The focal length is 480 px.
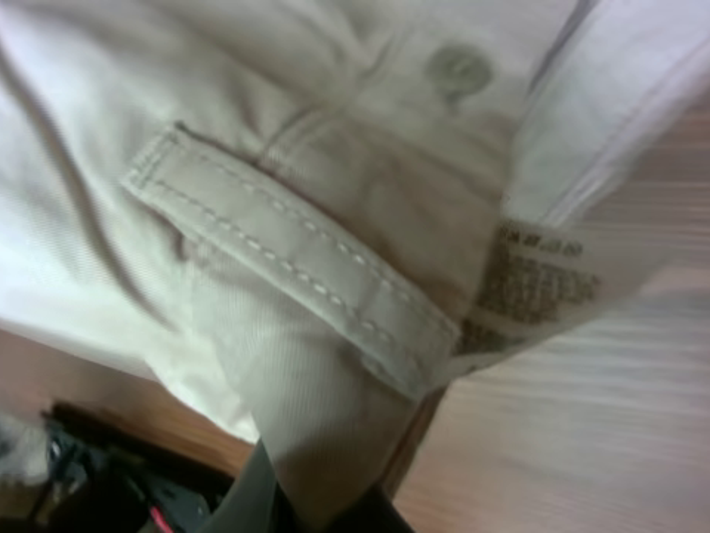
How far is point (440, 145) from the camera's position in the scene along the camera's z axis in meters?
0.188

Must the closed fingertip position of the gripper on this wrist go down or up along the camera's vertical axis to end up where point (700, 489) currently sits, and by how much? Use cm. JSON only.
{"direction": "down", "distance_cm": 5.8}

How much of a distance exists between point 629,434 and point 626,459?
0.045 ft

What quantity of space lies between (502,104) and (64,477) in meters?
0.450

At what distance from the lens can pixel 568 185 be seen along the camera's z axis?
0.184 metres

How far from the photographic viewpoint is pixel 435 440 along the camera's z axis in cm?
26.6

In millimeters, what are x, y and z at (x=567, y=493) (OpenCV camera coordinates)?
(102, 110, 242)

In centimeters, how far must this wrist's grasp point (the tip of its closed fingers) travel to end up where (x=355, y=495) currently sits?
3.5

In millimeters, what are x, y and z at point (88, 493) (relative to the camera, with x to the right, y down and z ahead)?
(-220, 188, 374)

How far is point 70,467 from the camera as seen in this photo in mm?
405

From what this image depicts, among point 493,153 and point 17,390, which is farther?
point 17,390

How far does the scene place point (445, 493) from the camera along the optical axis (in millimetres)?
277

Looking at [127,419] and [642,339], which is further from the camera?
[127,419]

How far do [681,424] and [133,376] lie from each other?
36.1 cm

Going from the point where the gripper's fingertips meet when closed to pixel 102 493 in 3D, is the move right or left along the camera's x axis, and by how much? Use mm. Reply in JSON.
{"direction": "left", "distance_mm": 201}

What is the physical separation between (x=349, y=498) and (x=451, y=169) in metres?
0.149

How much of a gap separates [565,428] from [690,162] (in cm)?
12.5

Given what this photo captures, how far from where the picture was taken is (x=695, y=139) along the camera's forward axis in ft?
0.553

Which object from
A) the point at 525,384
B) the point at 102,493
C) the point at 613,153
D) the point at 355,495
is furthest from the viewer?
the point at 102,493

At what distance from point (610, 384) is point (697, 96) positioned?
0.115 metres

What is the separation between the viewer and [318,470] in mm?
69

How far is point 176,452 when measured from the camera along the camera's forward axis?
0.395 meters

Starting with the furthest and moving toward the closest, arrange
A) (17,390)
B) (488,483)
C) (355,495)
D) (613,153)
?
1. (17,390)
2. (488,483)
3. (613,153)
4. (355,495)

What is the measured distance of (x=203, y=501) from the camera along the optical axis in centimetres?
36.5

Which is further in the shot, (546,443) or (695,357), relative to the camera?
(546,443)

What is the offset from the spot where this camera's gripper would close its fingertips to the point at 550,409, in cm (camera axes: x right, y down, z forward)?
(9.9, 3.1, 13.5)

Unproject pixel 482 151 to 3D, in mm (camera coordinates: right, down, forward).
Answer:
(48, -44, 188)
